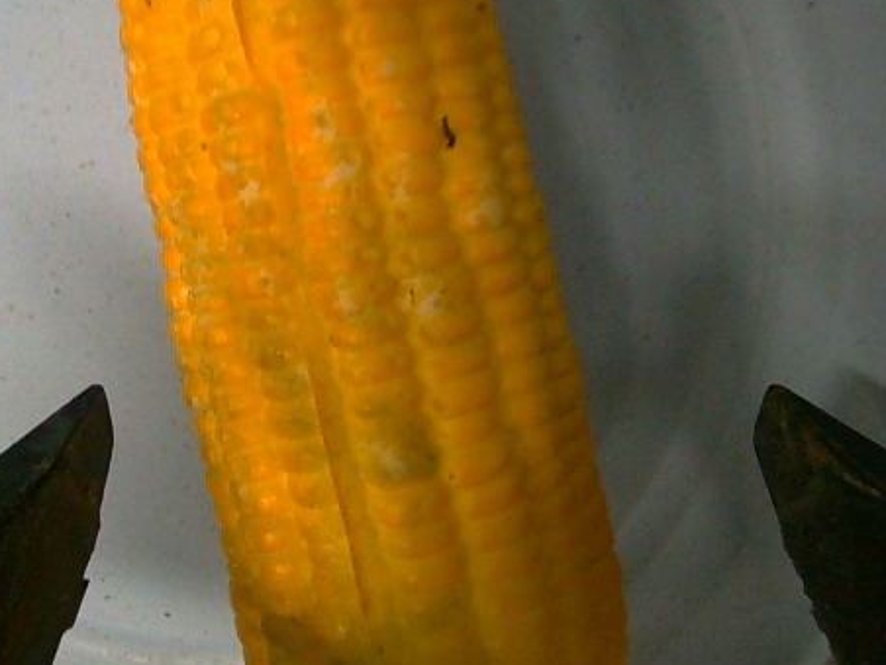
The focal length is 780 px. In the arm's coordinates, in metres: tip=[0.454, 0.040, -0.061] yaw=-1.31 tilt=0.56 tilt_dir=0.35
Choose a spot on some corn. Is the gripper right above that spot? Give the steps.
Corn: at (336, 203)
Spot straight below the gripper: (416, 406)
Error right in the image ≈ -0.009 m
Error up in the image ≈ 0.025 m
Image right, in the arm's axes = (cos(yaw), sin(yaw)) = (cos(-1.31), sin(-1.31)) = (0.258, -0.966)
Image up, in the arm's axes = (-sin(yaw), cos(yaw)) = (0.966, 0.258)
Move = error right * image right + error up * image up = -0.009 * (0.258, -0.966) + 0.025 * (0.966, 0.258) = (0.022, 0.015) m
Target = tip + move = (0.454, 0.040) + (0.022, 0.015) = (0.476, 0.055) m
Distance to move = sqrt(0.022^2 + 0.015^2) = 0.027 m
Lined up (within 0.02 m)? 0.027 >= 0.02, so no
